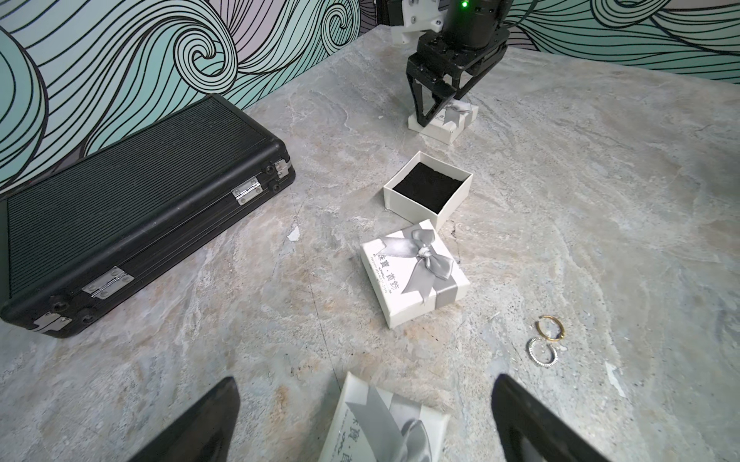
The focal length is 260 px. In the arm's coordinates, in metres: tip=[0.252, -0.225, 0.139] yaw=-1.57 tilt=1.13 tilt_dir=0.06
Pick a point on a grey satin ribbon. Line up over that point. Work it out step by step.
Grey satin ribbon: at (394, 430)
Going straight down, the gripper lands at: (385, 410)
Offset right in the image ~ 0.006 m
Offset up in the image ~ -0.010 m
Image right, in the arm's axes = (cos(yaw), sin(yaw)) = (cos(-1.57), sin(-1.57)) = (0.001, -1.000)
Image up, in the arm's axes = (-sin(yaw), cos(yaw)) = (1.000, 0.001)
Move = offset right * image right + offset up * image up = 0.006 * (0.001, -1.000) + (-0.010) * (1.000, 0.001) = (-0.010, -0.006) m
New position = tip + move = (0.252, -0.225) + (-0.010, -0.006) = (0.242, -0.231) m
Length of the move = sqrt((-0.010)**2 + (-0.006)**2) = 0.012 m
Lined up already (within 0.02 m)? 0.012 < 0.02, so yes
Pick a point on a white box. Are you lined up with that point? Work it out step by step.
White box: at (399, 204)
Going straight down, the gripper lands at: (385, 410)
Offset right in the image ~ 0.025 m
Offset up in the image ~ 0.191 m
Image right, in the arm's axes = (cos(yaw), sin(yaw)) = (cos(-1.57), sin(-1.57)) = (0.001, -1.000)
Image up, in the arm's axes = (-sin(yaw), cos(yaw)) = (1.000, 0.001)
Move = offset right * image right + offset up * image up = 0.025 * (0.001, -1.000) + 0.191 * (1.000, 0.001) = (0.191, -0.025) m
New position = tip + move = (0.252, -0.225) + (0.191, -0.025) = (0.443, -0.250) m
Length of the move = sqrt(0.191**2 + (-0.025)**2) = 0.193 m
Lined up (within 0.02 m)? 0.193 >= 0.02, so no
